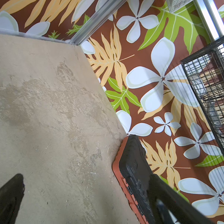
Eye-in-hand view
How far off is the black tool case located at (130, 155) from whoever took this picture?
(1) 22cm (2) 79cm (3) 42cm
3
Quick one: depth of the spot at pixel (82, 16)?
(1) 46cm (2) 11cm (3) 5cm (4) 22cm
1
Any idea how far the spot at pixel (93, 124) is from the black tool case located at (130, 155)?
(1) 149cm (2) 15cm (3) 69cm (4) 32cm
2
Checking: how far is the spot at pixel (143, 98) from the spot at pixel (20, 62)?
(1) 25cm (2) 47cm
2
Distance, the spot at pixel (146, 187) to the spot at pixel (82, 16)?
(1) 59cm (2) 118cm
1
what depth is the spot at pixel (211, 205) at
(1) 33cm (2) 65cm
2
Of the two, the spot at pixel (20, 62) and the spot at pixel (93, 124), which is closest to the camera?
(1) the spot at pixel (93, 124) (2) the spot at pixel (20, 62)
2
